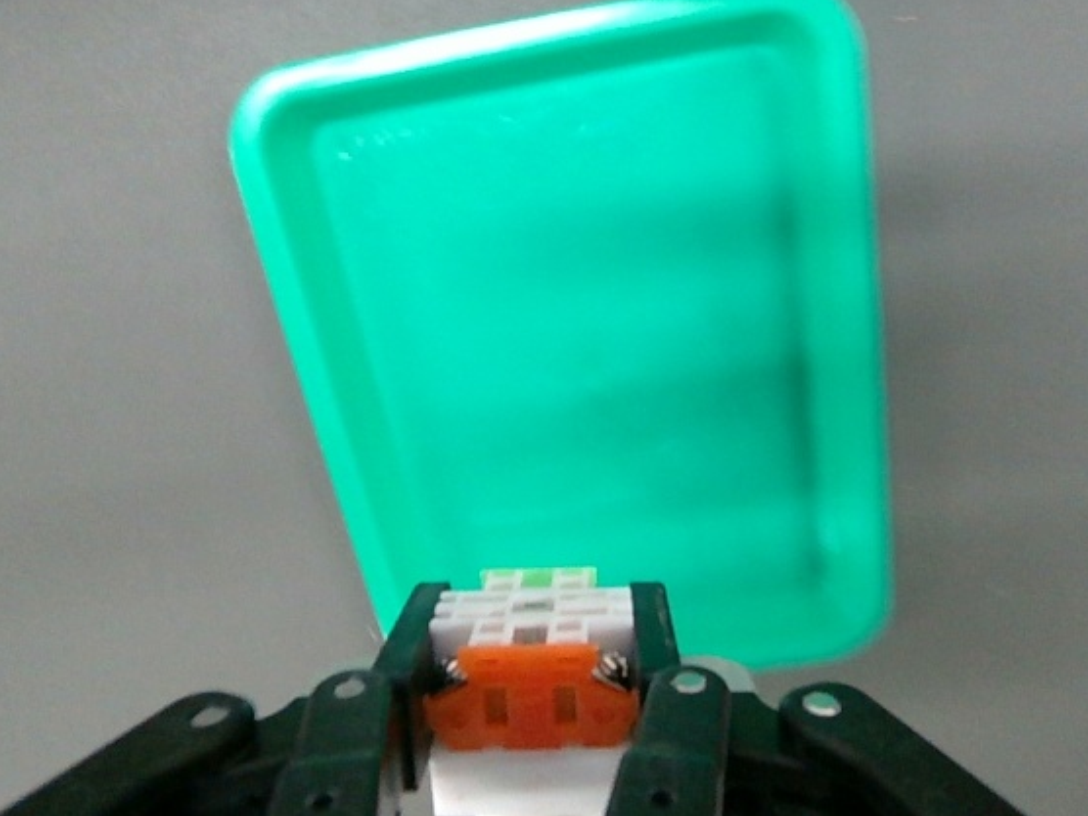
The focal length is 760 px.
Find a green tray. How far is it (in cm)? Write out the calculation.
Position in the image: (568, 241)
Edge pixels: (308, 400), (877, 302)
Size in the image = sqrt((877 - 308)^2 + (400 - 302)^2) = 577 px
Real size: about 26.9 cm
Depth = focal length * real size / size in the image = 760 * 26.9 / 577 = 35.4 cm
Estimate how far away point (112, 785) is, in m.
0.094
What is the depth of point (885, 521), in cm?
38.1
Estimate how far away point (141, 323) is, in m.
0.383
